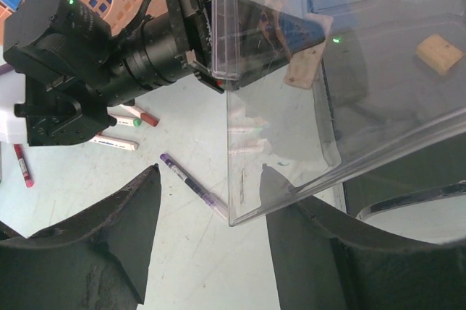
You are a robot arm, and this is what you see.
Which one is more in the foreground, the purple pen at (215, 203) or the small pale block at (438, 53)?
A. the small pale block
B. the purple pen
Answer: A.
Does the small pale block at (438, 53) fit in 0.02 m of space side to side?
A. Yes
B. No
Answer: B.
